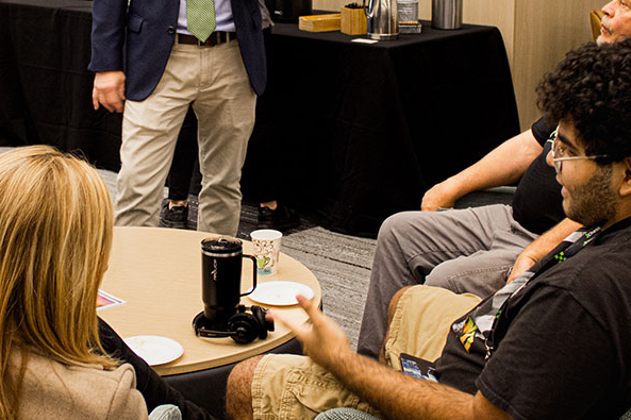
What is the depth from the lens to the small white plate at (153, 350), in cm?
217.6
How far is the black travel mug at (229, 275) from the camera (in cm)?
225.2
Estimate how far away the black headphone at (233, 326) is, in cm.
225.4
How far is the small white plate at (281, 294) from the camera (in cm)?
246.3
